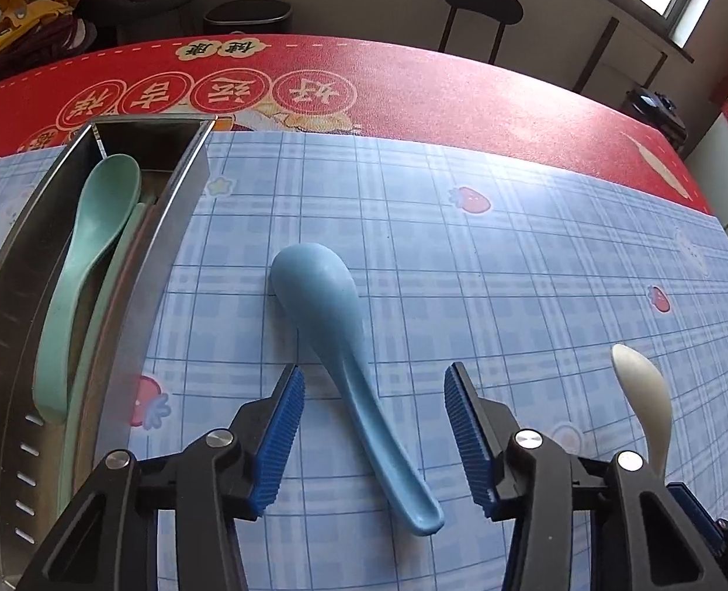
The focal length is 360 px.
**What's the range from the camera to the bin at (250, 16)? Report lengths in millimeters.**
It's about 665 millimetres away.

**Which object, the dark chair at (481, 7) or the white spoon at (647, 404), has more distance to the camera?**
the dark chair

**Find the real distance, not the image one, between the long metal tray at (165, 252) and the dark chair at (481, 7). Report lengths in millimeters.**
Roughly 1088 millimetres.

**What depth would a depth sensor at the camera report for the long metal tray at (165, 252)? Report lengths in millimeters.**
About 151 millimetres.

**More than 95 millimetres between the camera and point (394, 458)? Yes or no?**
yes

